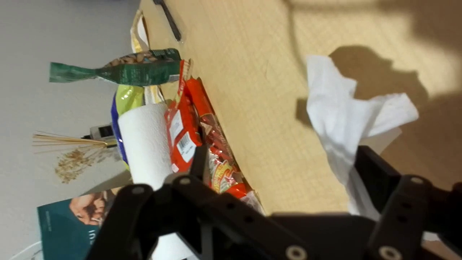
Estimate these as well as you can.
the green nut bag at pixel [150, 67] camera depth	43 centimetres
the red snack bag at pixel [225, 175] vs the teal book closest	the red snack bag
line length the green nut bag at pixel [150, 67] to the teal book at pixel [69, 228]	38 centimetres
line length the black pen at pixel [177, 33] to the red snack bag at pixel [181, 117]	15 centimetres
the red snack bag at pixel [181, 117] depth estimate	40 centimetres
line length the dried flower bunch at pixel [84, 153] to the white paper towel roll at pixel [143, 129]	40 centimetres
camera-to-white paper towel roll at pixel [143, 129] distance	48 centimetres
